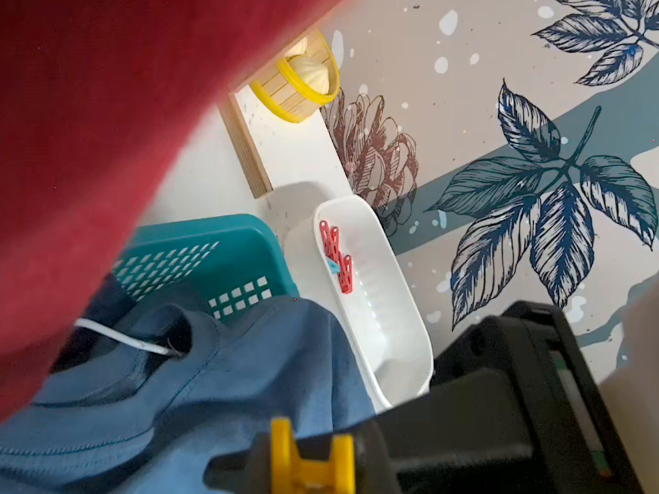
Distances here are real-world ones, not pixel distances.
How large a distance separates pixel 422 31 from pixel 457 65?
82 mm

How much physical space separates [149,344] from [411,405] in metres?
0.20

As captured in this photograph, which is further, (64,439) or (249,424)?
(249,424)

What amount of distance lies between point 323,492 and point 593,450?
0.253 feet

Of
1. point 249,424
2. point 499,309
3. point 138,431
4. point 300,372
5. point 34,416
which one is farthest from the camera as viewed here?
point 499,309

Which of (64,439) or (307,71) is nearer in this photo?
(64,439)

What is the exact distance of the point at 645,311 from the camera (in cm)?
9.6

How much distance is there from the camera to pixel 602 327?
672 mm

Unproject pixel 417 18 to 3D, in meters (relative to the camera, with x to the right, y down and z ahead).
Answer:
(0.142, -0.353, 0.714)

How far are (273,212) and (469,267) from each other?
1.172 feet

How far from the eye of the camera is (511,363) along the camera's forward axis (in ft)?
0.43

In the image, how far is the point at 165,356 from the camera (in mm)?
276

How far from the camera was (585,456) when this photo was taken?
0.12 metres

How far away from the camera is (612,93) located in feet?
1.99

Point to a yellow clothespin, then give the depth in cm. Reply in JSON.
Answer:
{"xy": [311, 478], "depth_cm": 8.5}

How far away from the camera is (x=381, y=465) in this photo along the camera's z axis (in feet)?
0.29

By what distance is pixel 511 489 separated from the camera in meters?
0.13

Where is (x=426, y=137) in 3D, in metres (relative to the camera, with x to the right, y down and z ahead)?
(0.159, -0.173, 0.745)
